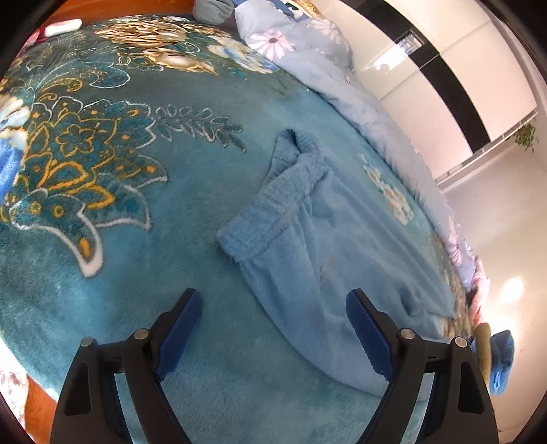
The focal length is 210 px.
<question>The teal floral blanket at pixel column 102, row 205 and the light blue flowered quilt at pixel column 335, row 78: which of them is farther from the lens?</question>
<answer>light blue flowered quilt</answer>
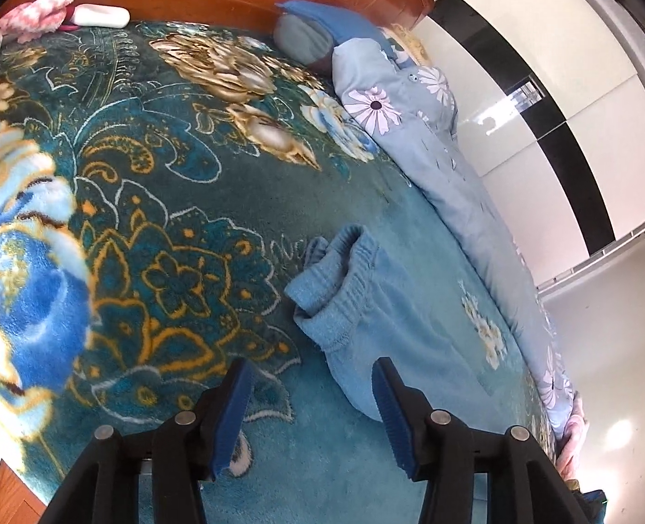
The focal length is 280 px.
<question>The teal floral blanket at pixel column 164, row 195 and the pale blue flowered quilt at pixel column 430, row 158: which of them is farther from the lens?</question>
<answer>pale blue flowered quilt</answer>
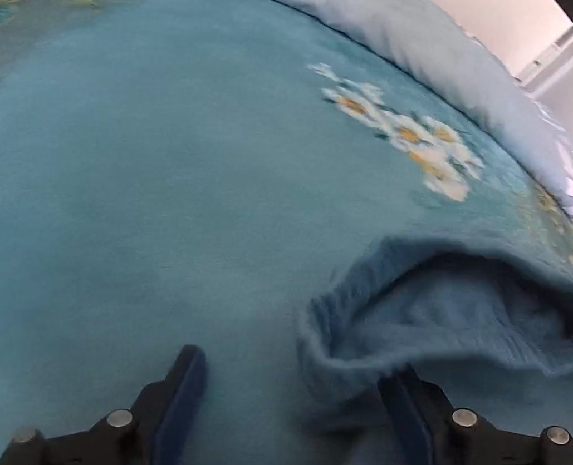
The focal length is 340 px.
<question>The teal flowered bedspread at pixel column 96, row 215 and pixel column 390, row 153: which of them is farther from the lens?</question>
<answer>pixel column 390, row 153</answer>
